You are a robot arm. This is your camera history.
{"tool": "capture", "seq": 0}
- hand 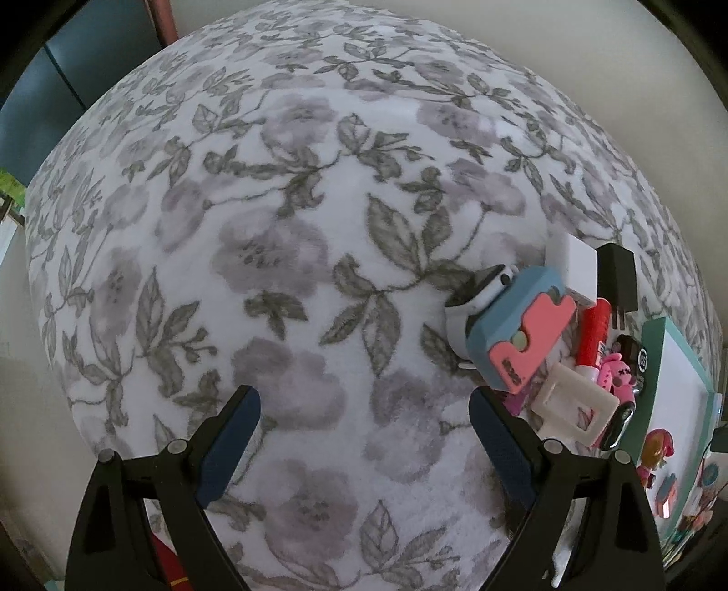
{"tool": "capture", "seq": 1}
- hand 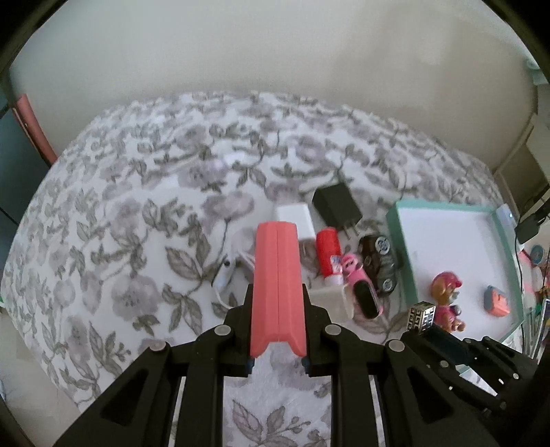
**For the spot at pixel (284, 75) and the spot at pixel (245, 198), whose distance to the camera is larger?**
The spot at pixel (284, 75).

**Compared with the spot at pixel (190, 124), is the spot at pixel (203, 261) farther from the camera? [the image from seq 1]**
No.

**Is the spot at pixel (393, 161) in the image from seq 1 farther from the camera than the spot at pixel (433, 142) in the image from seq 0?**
Yes.

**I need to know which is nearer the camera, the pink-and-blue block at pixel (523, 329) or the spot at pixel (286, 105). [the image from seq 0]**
The pink-and-blue block at pixel (523, 329).

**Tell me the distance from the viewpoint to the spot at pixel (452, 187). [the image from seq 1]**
Around 10.8 in.

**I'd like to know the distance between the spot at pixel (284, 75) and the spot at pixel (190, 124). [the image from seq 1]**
Around 9.6 in.

